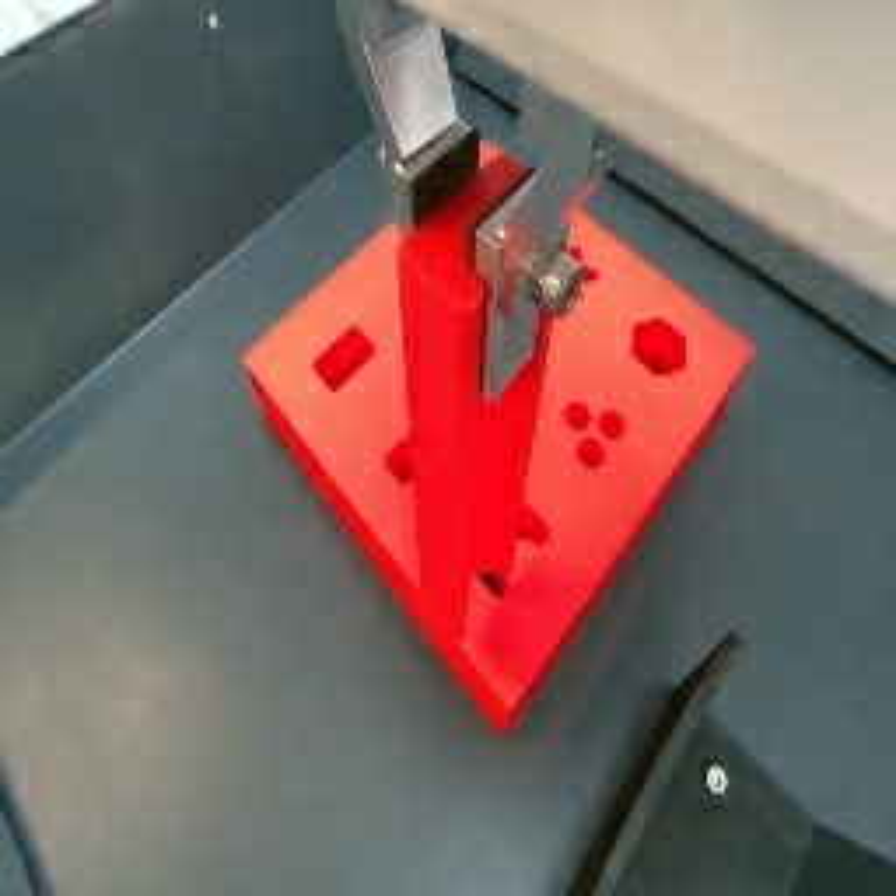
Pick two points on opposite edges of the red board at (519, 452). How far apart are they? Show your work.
Physical span ≈ 23.0 cm
Opposite edges: (315, 291), (633, 543)
Span in the image = √((633 - 315)² + (543 - 291)²) = 406 px
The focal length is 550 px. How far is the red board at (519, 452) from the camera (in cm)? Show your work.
Depth = focal length · physical span / span in the image = 550 · 23.0 / 406 = 31.2 cm
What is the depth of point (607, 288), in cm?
35.7
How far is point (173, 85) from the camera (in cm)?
38.5
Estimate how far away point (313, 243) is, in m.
0.456
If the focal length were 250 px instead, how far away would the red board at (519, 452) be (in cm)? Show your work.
Depth = focal length · physical span / span in the image = 250 · 23.0 / 406 = 14.2 cm
